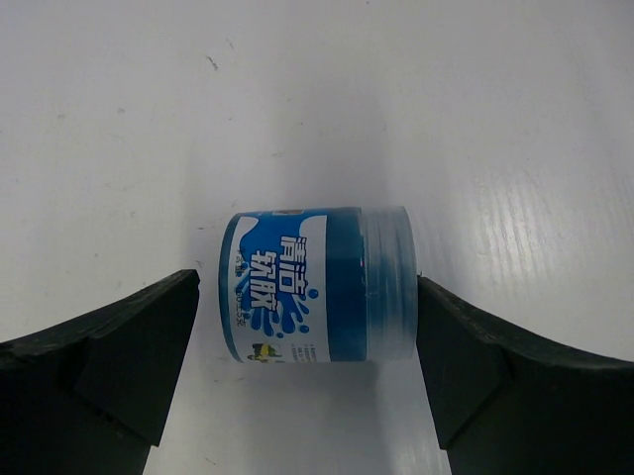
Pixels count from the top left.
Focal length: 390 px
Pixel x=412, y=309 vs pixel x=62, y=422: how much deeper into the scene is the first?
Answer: 58 millimetres
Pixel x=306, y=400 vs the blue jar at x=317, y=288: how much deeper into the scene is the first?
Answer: 52 millimetres
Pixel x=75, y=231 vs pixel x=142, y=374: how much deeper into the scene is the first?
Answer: 111 millimetres
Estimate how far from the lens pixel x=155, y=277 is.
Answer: 205 millimetres
